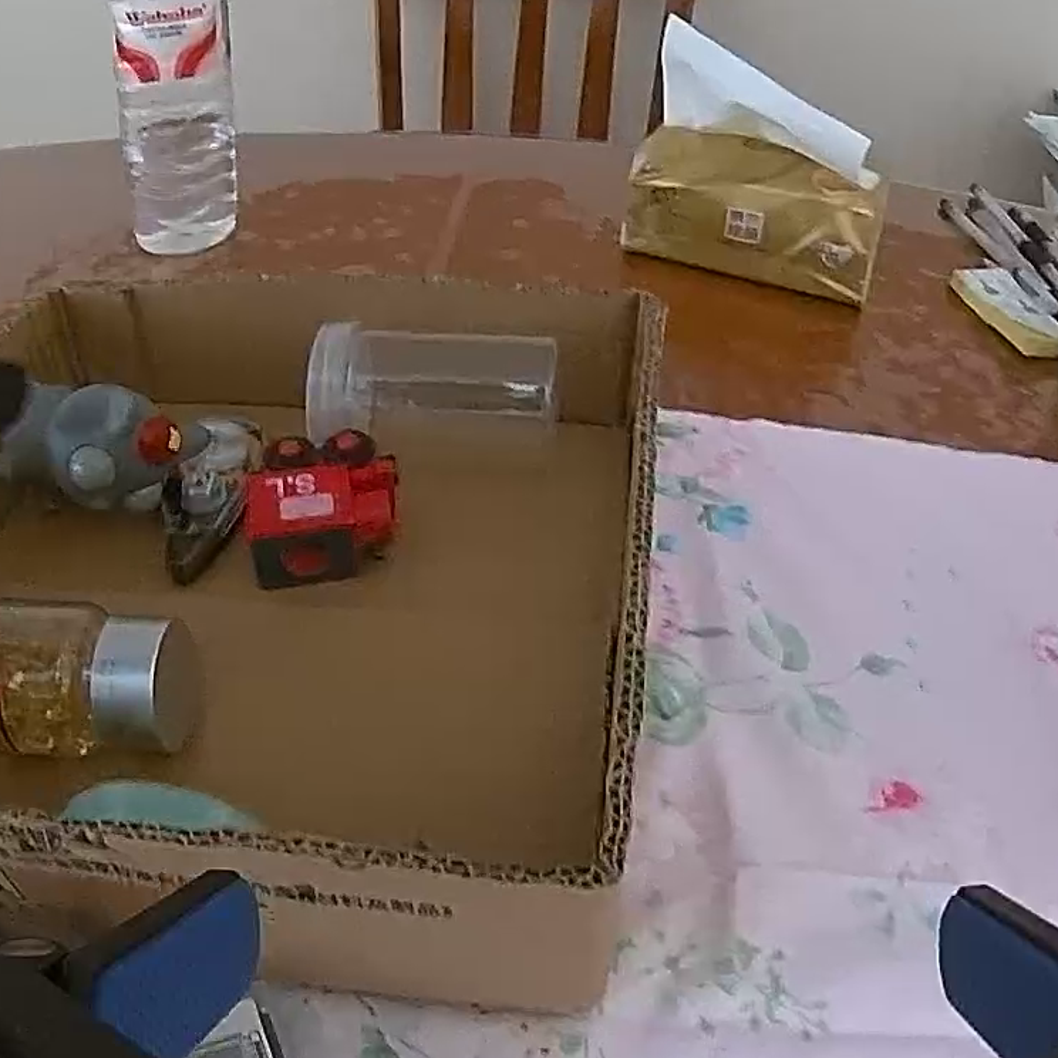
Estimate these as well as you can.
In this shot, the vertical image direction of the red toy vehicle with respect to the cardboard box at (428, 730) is up.
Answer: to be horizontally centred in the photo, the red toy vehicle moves right.
